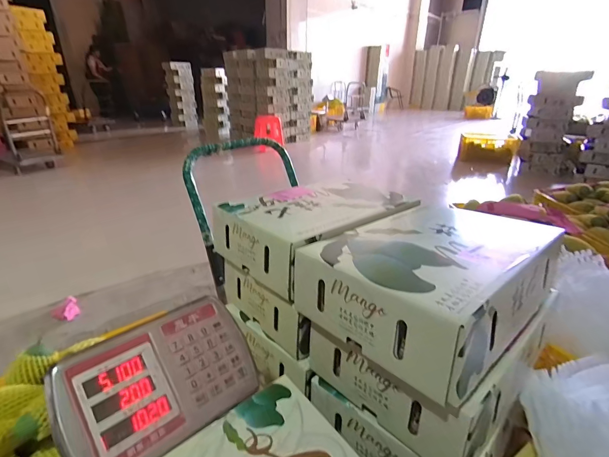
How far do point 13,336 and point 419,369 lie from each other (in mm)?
1421

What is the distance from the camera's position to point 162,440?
1.316 feet

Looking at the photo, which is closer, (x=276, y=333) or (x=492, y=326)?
(x=492, y=326)

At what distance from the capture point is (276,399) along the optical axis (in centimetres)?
44.4

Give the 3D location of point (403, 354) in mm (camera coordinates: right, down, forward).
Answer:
(127, 162, 416)

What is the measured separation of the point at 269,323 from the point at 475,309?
1.366 feet

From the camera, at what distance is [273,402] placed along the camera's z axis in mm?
439

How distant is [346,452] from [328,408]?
0.20m

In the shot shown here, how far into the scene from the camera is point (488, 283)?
1.394 ft

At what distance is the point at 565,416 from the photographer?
1.685 feet

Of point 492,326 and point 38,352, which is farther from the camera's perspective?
point 38,352

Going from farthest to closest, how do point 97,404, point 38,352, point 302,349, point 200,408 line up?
point 38,352 → point 302,349 → point 200,408 → point 97,404

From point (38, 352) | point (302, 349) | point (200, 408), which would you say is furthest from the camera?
point (38, 352)

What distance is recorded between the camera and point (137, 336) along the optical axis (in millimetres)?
447

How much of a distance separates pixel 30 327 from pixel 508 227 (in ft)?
5.27

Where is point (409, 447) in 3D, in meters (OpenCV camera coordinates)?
(0.152, 0.316, 0.467)

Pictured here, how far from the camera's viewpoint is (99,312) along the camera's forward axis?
1.33 m

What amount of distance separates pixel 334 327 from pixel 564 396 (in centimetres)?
38.4

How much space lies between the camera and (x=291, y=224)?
62.6cm

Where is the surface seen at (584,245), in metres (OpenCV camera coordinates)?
(1.020, 0.062, 1.182)

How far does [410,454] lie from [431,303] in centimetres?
25.4

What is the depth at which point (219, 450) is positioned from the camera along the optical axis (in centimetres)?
38.4

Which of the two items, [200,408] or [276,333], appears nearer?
[200,408]
